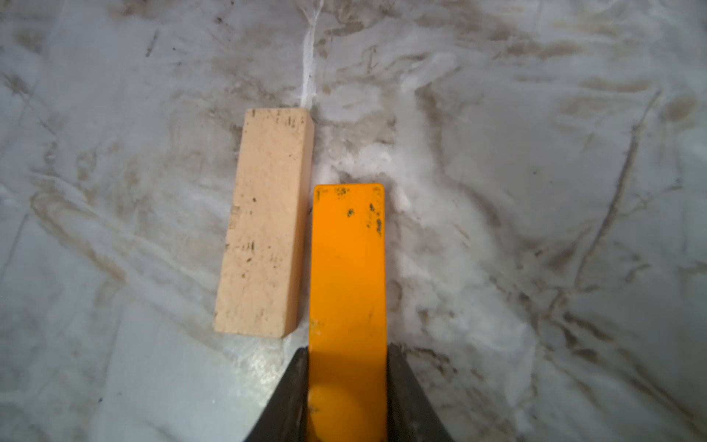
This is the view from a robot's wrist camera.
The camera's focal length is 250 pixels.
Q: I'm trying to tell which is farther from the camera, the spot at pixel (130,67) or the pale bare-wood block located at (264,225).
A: the spot at pixel (130,67)
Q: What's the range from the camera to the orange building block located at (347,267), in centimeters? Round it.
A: 9 centimeters
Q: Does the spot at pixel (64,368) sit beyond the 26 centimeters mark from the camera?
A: no
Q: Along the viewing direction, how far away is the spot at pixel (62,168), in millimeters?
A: 135 millimeters
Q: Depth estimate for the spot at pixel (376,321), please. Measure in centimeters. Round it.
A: 9 centimeters
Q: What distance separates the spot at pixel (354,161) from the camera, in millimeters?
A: 116 millimeters
